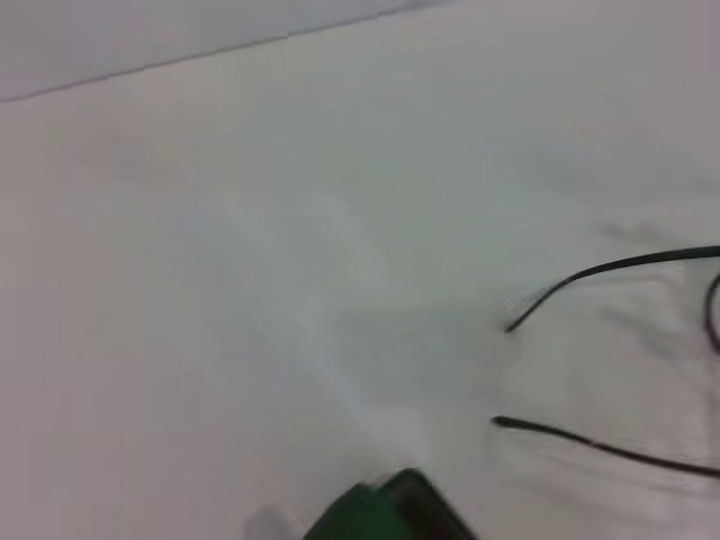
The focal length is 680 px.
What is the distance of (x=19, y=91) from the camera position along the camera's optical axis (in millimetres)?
398

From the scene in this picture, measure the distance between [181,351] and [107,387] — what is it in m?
0.038

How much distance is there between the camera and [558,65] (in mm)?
564

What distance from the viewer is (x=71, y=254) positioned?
356mm

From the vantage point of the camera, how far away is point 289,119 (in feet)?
1.482

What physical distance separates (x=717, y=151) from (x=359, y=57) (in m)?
0.291

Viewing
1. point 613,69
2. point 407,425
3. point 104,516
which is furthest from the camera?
point 613,69

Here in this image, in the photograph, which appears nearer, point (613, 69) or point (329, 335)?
point (329, 335)

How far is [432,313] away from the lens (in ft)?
1.265

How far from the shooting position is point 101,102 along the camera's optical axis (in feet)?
1.382

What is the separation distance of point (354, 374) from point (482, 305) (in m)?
0.093

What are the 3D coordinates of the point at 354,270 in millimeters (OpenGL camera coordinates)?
(1, 1, -391)

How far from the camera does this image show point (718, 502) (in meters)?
0.356

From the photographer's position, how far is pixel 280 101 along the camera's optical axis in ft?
1.505

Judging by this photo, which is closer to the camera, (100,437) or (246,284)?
(100,437)

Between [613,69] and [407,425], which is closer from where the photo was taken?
[407,425]

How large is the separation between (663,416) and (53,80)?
0.394 metres

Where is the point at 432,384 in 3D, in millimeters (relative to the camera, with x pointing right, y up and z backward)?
(42, -58, -359)

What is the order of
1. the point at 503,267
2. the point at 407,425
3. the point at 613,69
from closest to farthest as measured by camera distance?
the point at 407,425 → the point at 503,267 → the point at 613,69

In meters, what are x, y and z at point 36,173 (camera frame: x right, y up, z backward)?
(-0.173, 0.055, -0.380)

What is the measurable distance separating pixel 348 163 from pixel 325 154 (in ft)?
0.051

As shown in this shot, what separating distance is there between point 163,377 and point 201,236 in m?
0.088

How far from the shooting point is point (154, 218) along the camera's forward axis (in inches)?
14.98
